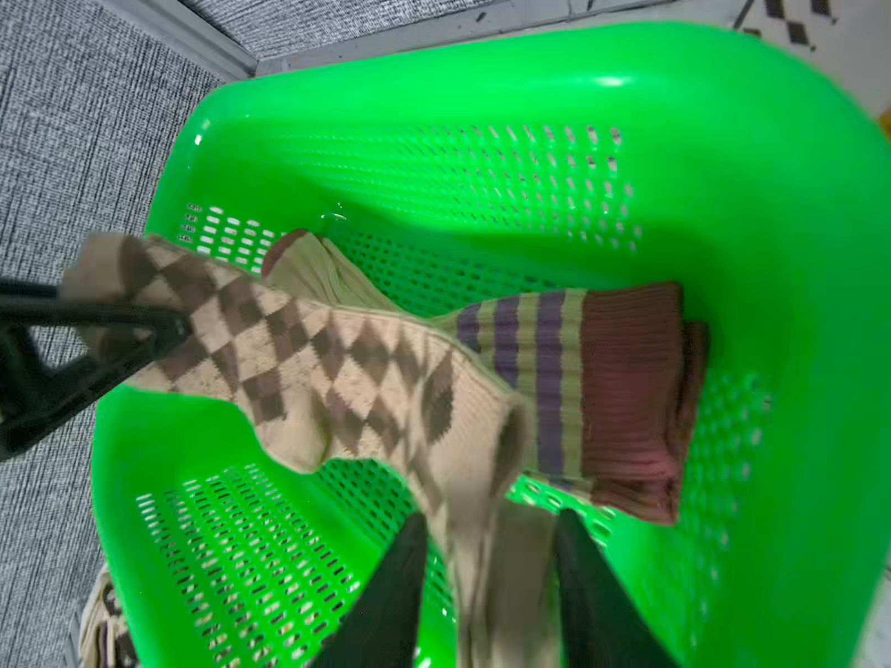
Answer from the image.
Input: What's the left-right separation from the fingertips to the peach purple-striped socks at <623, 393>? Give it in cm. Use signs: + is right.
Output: 5.0
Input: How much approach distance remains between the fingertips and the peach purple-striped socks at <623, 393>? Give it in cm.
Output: 5.6
